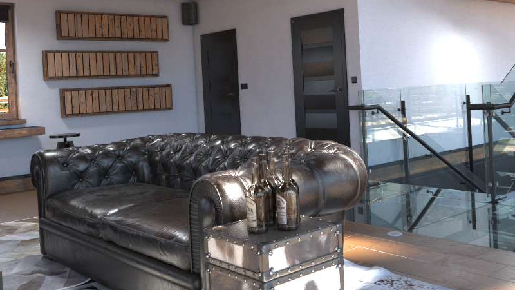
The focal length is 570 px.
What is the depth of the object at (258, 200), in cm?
220.6
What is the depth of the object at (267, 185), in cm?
230.2
